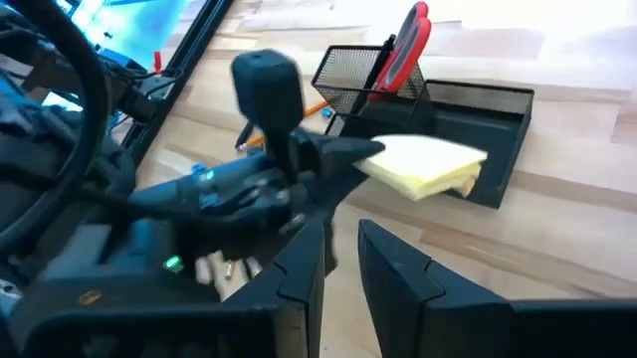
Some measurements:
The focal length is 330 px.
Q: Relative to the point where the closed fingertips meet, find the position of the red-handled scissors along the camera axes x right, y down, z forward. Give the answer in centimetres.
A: (7.4, -14.4, 16.9)
